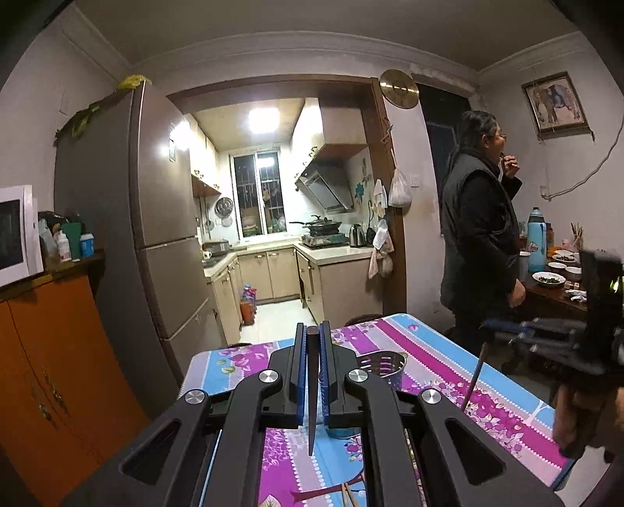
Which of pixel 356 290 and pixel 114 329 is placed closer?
pixel 114 329

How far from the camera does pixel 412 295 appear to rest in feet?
5.48

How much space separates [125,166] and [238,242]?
2.90 m

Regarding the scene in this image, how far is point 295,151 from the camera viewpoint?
296.5cm

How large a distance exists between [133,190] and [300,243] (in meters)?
2.32

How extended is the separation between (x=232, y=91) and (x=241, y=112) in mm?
965

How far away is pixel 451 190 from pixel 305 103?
1.91 metres

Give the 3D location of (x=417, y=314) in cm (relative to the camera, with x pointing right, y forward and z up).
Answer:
(82.4, 171.4, -37.7)

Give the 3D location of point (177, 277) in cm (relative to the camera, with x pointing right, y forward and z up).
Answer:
(-57.4, 91.7, -4.9)

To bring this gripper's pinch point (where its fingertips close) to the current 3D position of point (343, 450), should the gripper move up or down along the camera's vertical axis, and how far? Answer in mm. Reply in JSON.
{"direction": "down", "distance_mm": 291}

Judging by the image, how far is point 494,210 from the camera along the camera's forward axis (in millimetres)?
616

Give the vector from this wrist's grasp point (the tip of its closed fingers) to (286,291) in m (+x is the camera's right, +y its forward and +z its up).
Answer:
(-0.343, 3.208, -0.328)

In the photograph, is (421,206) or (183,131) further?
(421,206)

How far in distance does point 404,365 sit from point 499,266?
1.832 feet

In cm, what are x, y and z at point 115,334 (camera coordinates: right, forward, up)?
(-81.3, 72.2, -28.5)

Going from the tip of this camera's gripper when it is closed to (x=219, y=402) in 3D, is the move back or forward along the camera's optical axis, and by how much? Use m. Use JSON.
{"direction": "back", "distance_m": 0.067}

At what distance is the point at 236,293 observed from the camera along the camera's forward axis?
2584 mm

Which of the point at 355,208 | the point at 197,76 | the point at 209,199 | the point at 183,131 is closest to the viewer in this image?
the point at 183,131

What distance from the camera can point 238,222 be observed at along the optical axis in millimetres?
3483

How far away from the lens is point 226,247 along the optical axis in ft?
9.79

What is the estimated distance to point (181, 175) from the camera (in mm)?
1030

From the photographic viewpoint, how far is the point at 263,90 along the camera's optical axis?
4.353ft

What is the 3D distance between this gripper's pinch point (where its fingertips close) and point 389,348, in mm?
591

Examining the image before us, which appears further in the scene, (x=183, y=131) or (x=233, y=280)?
(x=233, y=280)

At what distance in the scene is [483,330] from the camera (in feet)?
0.60

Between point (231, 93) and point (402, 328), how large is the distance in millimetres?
1718

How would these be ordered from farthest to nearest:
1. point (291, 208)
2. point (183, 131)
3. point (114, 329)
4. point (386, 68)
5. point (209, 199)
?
point (291, 208)
point (209, 199)
point (386, 68)
point (183, 131)
point (114, 329)
